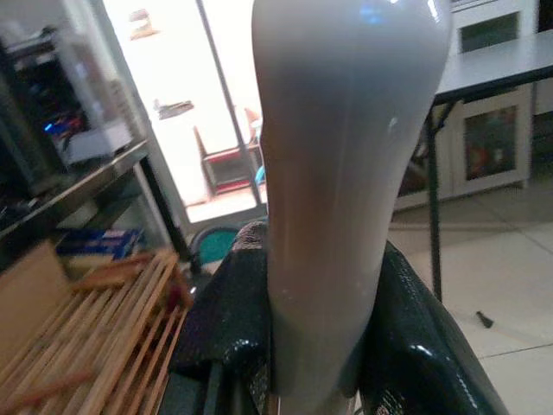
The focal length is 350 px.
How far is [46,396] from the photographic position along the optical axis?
55.2 centimetres

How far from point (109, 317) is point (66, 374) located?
0.161 m

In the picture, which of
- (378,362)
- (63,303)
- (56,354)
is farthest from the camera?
(63,303)

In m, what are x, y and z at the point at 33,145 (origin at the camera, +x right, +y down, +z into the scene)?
(-0.624, -0.153, 0.886)

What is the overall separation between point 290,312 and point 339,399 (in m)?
0.023

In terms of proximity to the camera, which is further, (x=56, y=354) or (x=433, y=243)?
(x=433, y=243)

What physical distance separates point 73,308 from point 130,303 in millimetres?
177

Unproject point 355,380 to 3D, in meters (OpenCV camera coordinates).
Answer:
(0.014, 0.033, 0.067)

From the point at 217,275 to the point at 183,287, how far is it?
0.932 meters

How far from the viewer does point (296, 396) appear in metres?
0.071

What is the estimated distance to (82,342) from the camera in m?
0.685

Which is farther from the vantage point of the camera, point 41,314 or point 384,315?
point 41,314

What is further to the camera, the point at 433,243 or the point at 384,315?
the point at 433,243

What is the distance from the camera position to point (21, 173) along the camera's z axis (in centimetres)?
84.2

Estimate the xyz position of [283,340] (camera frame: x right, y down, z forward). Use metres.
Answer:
(0.001, 0.024, 0.064)

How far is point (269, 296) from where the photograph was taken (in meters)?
0.063

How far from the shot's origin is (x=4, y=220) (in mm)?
798

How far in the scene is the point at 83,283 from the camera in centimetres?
86.7

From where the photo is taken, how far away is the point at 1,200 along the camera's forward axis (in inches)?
33.10

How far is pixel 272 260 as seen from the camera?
0.063 meters

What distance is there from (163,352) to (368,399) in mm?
933

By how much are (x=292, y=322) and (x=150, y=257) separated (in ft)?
3.045

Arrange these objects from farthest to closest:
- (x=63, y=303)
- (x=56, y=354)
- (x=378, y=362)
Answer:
(x=63, y=303) > (x=56, y=354) > (x=378, y=362)
